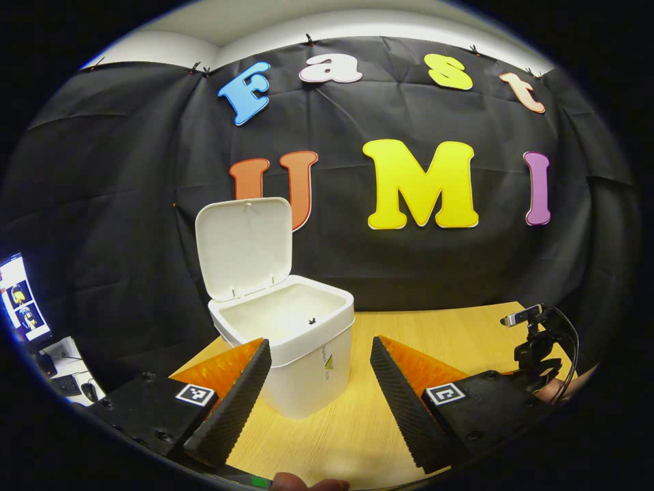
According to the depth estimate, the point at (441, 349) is 480 mm from the camera.
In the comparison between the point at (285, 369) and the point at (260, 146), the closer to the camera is the point at (285, 369).
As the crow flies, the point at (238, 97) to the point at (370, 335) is 1091 mm.
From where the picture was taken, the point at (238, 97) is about 623 mm away.
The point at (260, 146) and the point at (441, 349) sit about 912 mm from each other.
